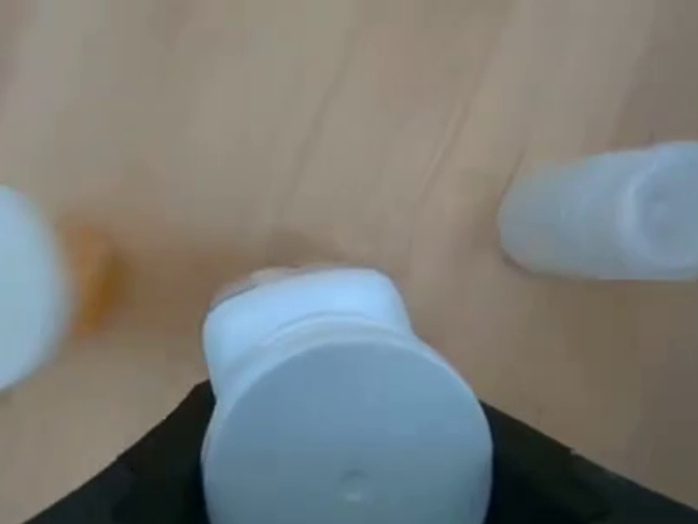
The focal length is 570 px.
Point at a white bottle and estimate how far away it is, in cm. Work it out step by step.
Pixel: (636, 215)
Edges: (624, 152), (624, 278)
Apparent size = 278 - 152 = 126 px
Actual size ≈ 3.1 cm
Depth = focal length × actual size / apparent size = 570 × 3.1 / 126 = 14.0 cm
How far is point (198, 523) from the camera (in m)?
0.074
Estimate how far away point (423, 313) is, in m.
0.190
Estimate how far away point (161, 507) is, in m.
0.062
